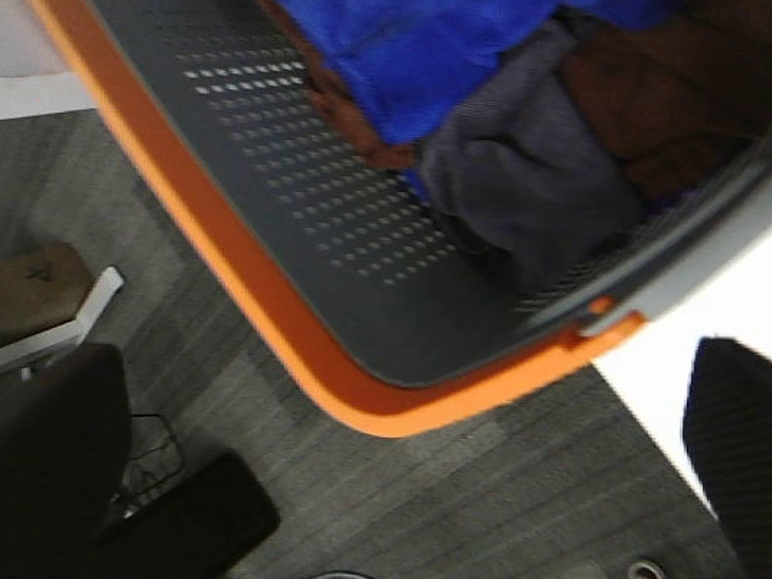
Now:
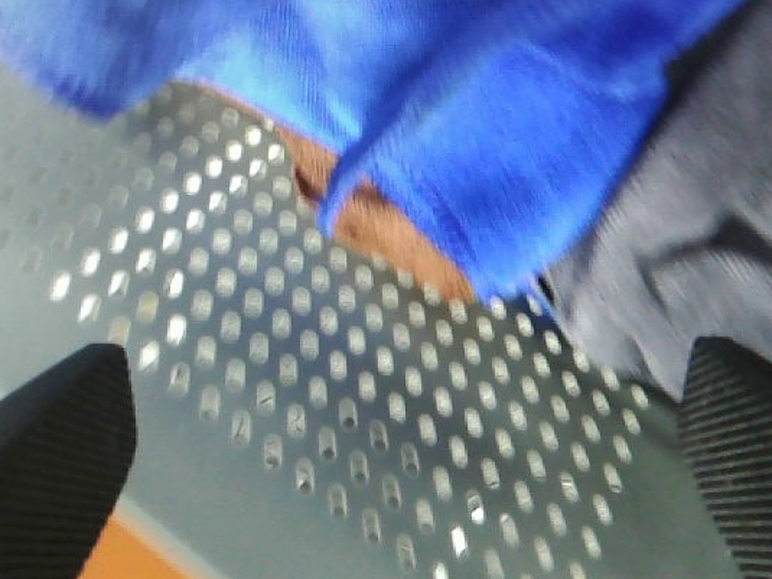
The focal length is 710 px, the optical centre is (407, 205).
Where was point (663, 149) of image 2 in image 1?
[486, 89]
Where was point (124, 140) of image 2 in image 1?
[223, 28]
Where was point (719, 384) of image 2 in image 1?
on the gripper
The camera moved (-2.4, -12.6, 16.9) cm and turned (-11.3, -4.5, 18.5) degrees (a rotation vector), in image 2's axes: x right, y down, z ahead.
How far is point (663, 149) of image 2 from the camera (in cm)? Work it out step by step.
In image 1: (486, 89)
Lens distortion: small
With the camera's turn undone = (486, 89) rotated by (11.3, 4.5, -18.5) degrees = (481, -91)
Disparity in y = -91 − 149 = -240 px
Pixels from centre = -91 − 205 = -296 px
Depth = (focal length × move down − pixels from centre × move ahead) / disparity = (710 × (-12.6) − (-296) × 16.9) / (-240) = (-8946 − (-5002.4)) / (-240) = -3943.6 / (-240) = 16.4 cm
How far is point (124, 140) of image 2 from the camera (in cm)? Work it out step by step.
In image 1: (223, 28)
Lens distortion: small
With the camera's turn undone = (223, 28) rotated by (11.3, 4.5, -18.5) degrees = (200, -59)
Disparity in y = -59 − 140 = -199 px
Pixels from centre = -59 − 205 = -264 px
Depth = (focal length × move down − pixels from centre × move ahead) / disparity = (710 × (-12.6) − (-264) × 16.9) / (-199) = (-8946 − (-4461.6)) / (-199) = -4484.4 / (-199) = 22.5 cm
